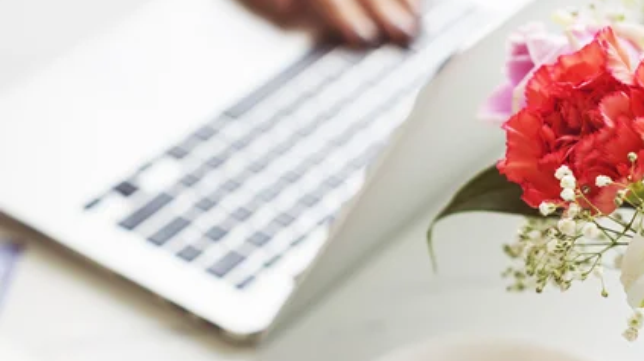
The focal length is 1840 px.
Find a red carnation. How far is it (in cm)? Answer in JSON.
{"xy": [589, 122], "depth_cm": 62.3}
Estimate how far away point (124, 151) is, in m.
0.99
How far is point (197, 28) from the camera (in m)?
1.11
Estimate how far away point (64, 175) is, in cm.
96.5
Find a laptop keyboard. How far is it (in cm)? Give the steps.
Position in the image: (277, 157)
Endpoints: (149, 245), (469, 14)
Size in the image = √((469 - 149)² + (245 - 14)²) = 395 px
Physical size ≈ 21.2 cm
Distance = focal length × physical size / size in the image = 1840 × 21.2 / 395 = 98.8 cm
